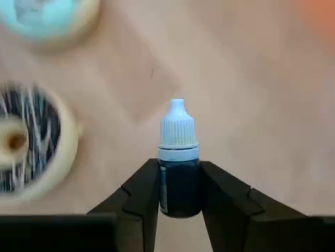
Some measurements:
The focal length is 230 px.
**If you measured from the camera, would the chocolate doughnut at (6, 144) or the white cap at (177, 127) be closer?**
The white cap

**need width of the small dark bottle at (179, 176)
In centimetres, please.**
1.6 cm

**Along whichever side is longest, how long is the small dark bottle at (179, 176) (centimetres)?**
4.9 cm

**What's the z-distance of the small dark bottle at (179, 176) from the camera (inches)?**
3.6 in

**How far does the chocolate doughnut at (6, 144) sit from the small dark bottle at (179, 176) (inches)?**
5.1 in

